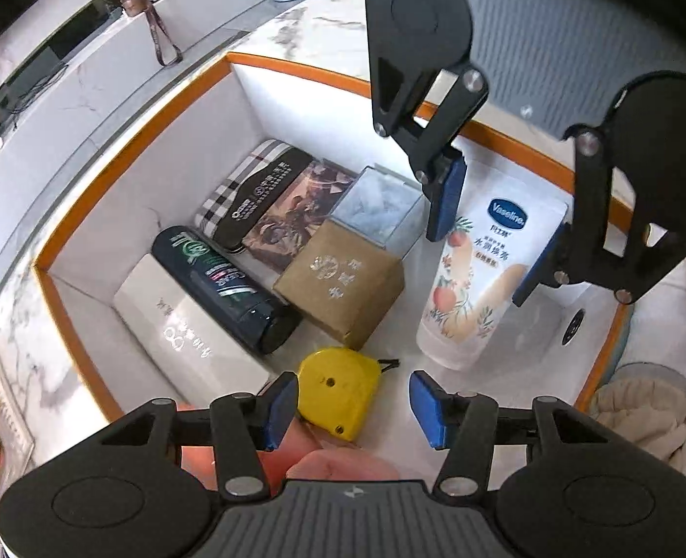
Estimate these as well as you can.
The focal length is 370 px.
| the spot at (x=334, y=33) distance from viewpoint | 0.330 m. |
| the orange-rimmed white box at (x=180, y=157) distance from viewpoint | 0.218 m. |
| the spot at (x=608, y=130) distance from viewpoint | 0.079 m. |
| the spot at (x=542, y=41) distance from viewpoint | 0.069 m. |
| the spot at (x=547, y=87) distance from viewpoint | 0.081 m. |
